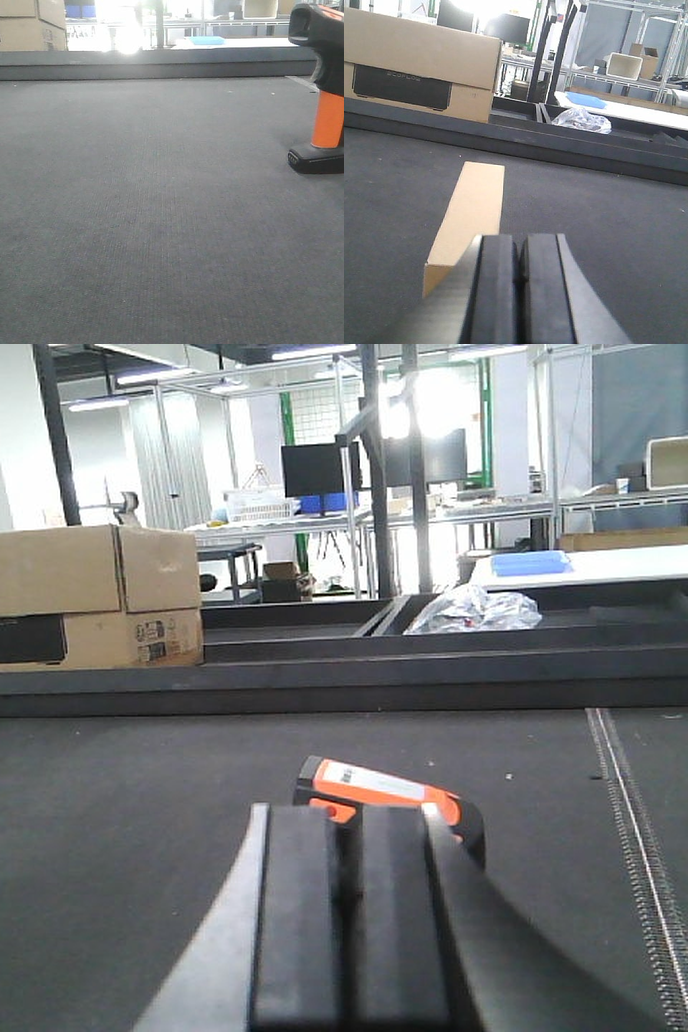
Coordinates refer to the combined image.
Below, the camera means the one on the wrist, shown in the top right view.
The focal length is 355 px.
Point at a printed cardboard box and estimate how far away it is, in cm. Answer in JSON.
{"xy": [399, 65], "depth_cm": 91.1}
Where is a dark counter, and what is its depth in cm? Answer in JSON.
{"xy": [636, 237], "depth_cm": 67.4}
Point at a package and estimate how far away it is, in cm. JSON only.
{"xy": [469, 215], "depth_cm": 34.3}
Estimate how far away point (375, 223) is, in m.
0.560
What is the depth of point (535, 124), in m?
1.210
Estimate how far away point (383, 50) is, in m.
0.899
